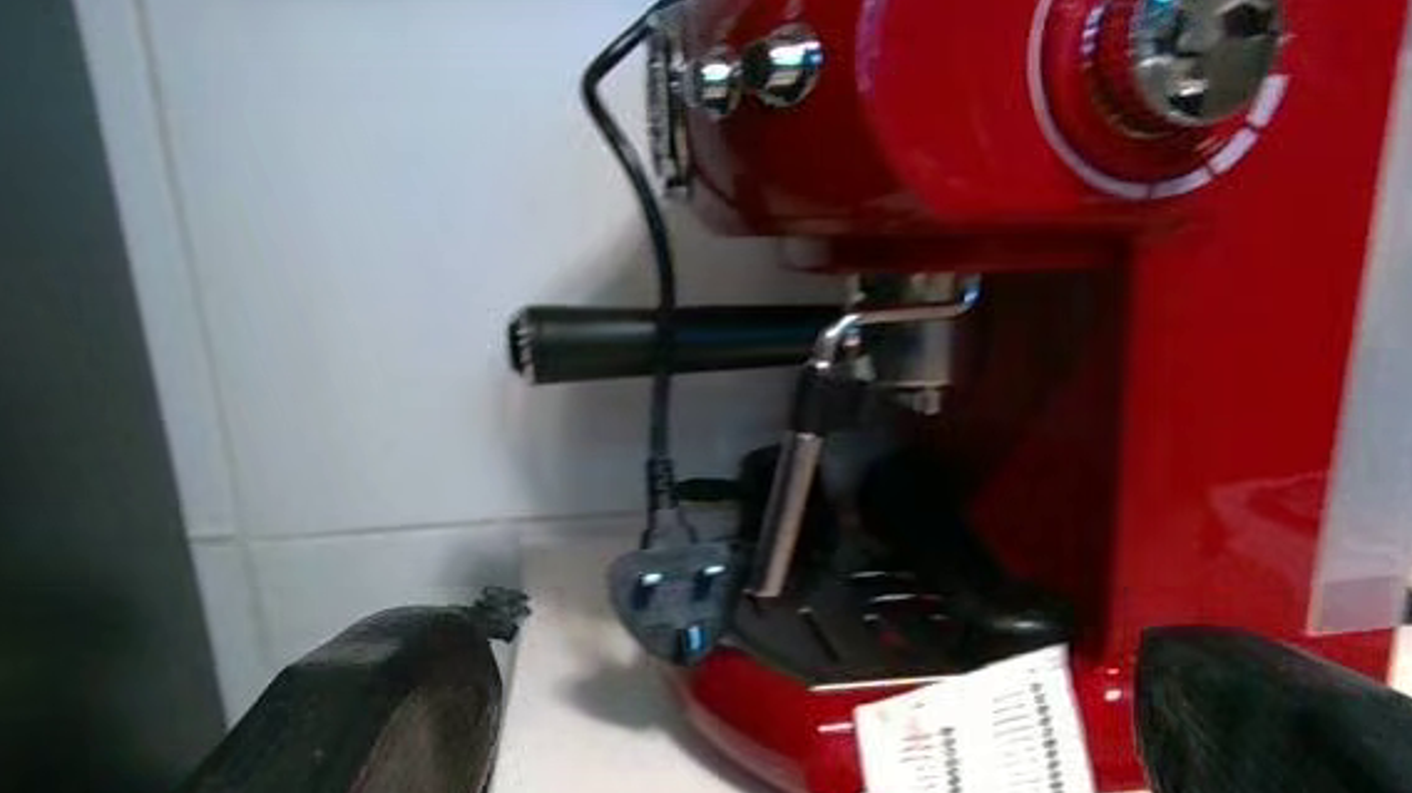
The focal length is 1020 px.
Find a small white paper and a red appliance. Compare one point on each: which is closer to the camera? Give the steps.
Small white paper: pixel (983, 747), depth ≈ 30.5 cm
Red appliance: pixel (1132, 137), depth ≈ 26.0 cm
Comparison: 26.0 < 30.5
Closer: red appliance
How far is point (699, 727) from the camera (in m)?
0.354
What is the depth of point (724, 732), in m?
0.341
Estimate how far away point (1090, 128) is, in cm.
25.9
